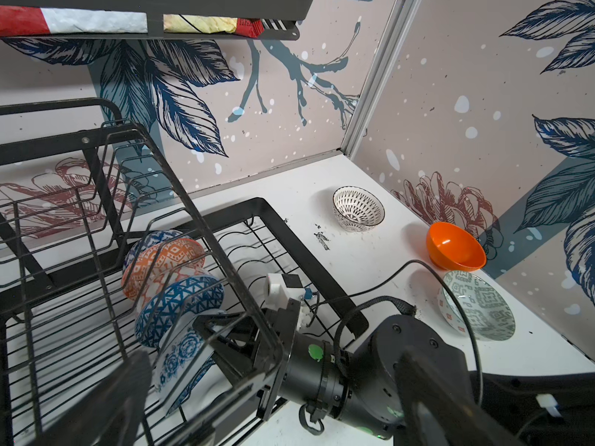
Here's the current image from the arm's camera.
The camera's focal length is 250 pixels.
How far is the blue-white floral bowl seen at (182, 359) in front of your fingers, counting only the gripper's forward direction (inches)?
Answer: Around 4.0 in forward.
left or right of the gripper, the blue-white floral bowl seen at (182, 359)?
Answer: Going by the photo, left.
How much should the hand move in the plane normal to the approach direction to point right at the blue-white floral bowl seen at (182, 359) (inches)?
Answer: Move the gripper 3.4 in left and 5.5 in down.
